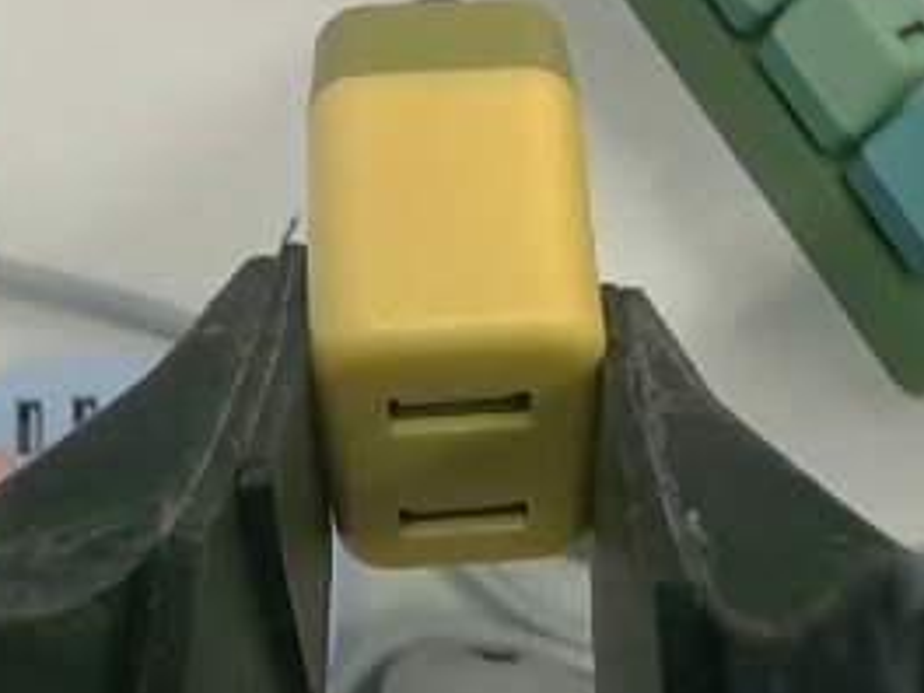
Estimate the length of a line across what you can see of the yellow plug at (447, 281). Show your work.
Actual span ≈ 2.5 cm
Edges: (310, 292), (597, 271)
Span in the image = √((597 − 310)² + (292 − 271)²) = 288 px
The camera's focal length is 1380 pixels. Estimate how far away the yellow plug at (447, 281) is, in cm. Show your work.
Depth = focal length × actual span ÷ span in the image = 1380 × 2.5 ÷ 288 = 12.0 cm
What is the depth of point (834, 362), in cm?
40.7
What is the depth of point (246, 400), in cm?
10.3
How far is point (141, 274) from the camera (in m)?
0.355
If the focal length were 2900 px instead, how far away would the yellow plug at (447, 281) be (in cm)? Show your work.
Depth = focal length × actual span ÷ span in the image = 2900 × 2.5 ÷ 288 = 25.2 cm
